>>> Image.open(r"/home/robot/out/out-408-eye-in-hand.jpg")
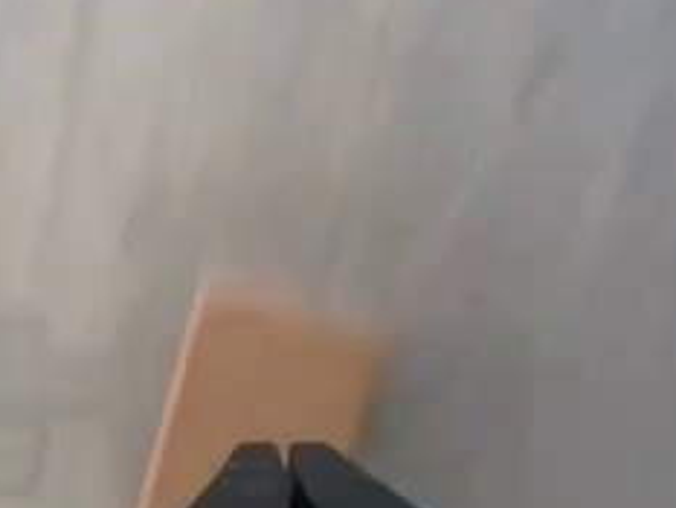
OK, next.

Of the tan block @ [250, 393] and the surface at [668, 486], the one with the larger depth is the surface at [668, 486].
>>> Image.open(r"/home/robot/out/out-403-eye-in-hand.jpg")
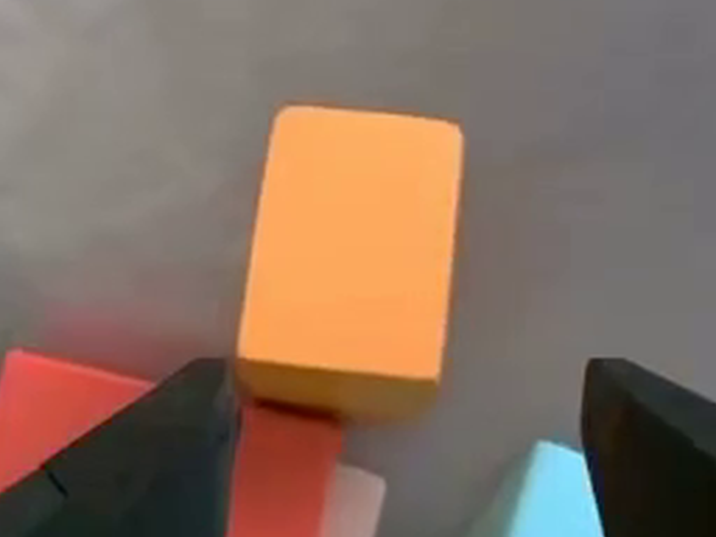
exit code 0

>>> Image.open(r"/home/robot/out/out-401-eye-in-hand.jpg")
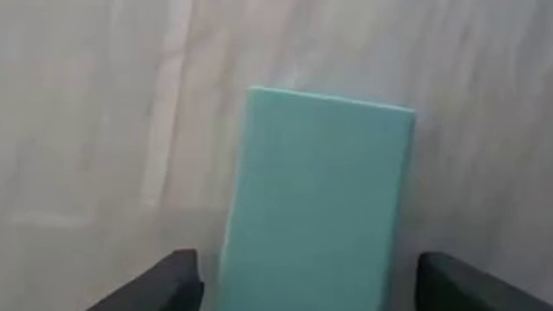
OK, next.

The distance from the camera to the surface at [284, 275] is 9.3 cm.
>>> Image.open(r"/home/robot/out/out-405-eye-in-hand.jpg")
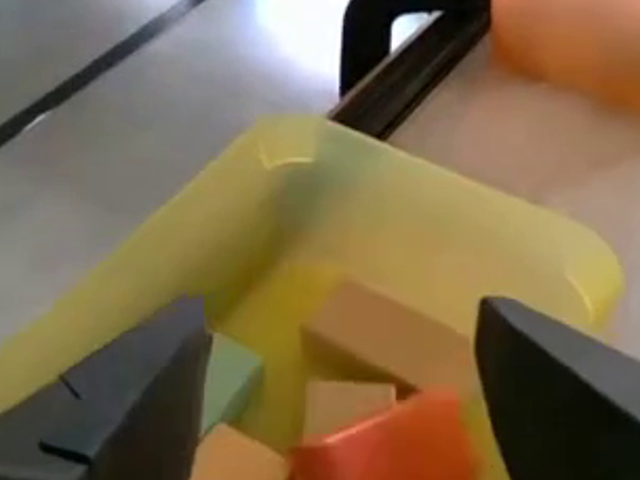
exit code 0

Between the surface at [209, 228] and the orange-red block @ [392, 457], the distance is 9.5 cm.
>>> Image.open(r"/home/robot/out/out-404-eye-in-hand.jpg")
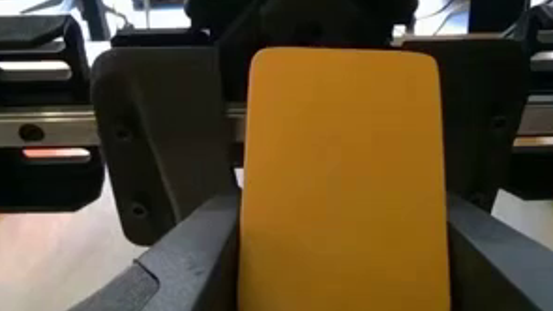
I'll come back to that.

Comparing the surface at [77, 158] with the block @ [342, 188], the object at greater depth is the surface at [77, 158].
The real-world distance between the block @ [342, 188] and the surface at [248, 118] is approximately 1.8 cm.
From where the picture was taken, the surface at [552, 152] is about 18.1 cm away.
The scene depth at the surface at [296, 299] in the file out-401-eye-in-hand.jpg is 9.3 cm.
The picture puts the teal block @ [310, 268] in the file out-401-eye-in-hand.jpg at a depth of 9.3 cm.
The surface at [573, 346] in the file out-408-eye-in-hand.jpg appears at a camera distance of 16.3 cm.
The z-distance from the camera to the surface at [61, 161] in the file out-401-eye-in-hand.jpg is 11.3 cm.
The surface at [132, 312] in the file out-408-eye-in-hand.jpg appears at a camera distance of 15.2 cm.
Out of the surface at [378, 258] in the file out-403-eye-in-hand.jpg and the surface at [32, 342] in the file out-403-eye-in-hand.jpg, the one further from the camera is the surface at [32, 342] in the file out-403-eye-in-hand.jpg.
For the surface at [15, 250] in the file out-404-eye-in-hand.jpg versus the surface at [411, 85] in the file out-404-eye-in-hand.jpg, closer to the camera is the surface at [411, 85] in the file out-404-eye-in-hand.jpg.
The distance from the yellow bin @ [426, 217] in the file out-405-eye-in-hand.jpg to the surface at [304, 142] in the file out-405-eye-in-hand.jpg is 5.0 cm.
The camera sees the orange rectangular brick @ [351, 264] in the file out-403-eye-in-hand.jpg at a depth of 11.2 cm.
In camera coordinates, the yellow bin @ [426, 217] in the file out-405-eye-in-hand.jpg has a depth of 23.1 cm.
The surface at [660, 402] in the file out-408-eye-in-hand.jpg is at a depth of 16.5 cm.
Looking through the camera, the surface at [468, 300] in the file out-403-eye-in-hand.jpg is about 16.1 cm away.
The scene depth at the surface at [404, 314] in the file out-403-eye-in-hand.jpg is 11.1 cm.
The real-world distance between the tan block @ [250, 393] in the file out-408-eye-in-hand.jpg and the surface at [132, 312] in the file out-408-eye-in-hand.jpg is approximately 2.6 cm.
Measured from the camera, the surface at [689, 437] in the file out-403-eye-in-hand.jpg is 8.2 cm away.
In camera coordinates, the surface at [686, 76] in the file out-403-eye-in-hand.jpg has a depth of 14.2 cm.
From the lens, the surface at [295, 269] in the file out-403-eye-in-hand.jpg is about 11.2 cm away.
